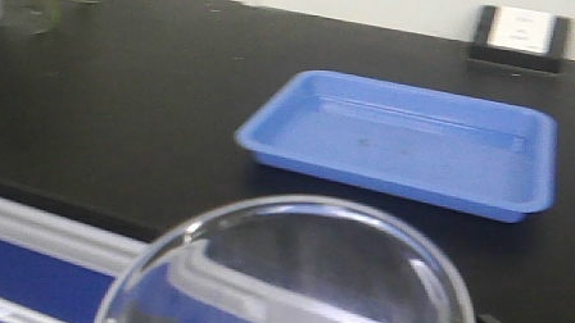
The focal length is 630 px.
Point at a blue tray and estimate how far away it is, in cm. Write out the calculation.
Location: (466, 154)
Opposite edges: (256, 113), (553, 172)
Apparent size = √((553 − 256)² + (172 − 113)²) = 303 px
True size ≈ 33.6 cm
Distance = focal length × true size / apparent size = 630 × 33.6 / 303 = 69.9 cm
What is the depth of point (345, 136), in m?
0.79
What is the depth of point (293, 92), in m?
0.82
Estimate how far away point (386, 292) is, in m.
0.12
